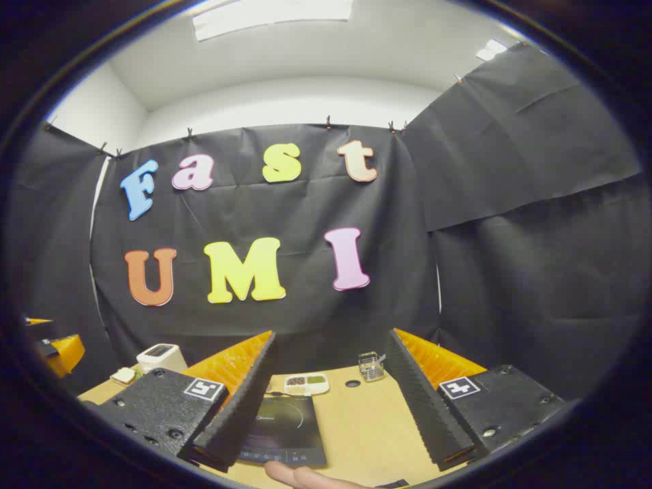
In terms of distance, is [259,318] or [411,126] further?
[411,126]

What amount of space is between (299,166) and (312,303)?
0.788 meters

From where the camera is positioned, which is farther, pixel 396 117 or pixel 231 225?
pixel 396 117

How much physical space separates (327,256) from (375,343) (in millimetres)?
542

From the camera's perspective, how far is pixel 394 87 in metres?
1.551

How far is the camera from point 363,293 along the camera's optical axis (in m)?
0.992

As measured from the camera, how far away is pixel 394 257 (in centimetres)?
102.9

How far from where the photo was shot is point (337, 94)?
1368mm

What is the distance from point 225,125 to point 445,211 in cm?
142.7

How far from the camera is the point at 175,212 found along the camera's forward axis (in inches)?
36.57

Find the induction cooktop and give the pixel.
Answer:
[286, 421]

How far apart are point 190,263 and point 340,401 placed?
90.7 centimetres

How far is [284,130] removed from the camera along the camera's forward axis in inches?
44.93

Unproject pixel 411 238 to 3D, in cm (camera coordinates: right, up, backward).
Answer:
(42.0, 3.8, -103.4)

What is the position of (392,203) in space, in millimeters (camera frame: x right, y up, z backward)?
(343, 243, -1095)

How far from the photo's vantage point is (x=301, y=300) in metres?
0.950

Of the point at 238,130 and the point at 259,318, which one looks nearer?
the point at 259,318

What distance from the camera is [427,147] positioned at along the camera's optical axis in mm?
991
